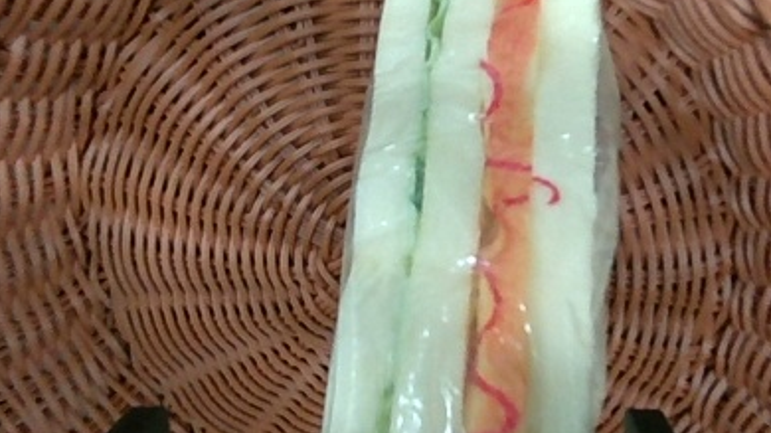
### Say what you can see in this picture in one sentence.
A sandwich in clear plastic wrap is lying on brown wickerwork.

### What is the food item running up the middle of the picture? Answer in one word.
Sandwich

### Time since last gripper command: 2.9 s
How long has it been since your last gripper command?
2.9 seconds

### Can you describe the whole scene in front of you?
I am looking at a sandwich in clear, shiny wrapping, with white bread and green and orange fillings showing. It rests on a brown woven wicker surface, like a basket. The dark tips of my gripper are just visible along the bottom edge.

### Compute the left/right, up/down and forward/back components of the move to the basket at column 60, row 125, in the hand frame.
left 12 centimetres, up 5 centimetres, forward 9 centimetres

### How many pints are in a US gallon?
There are 8 pints in a US gallon.

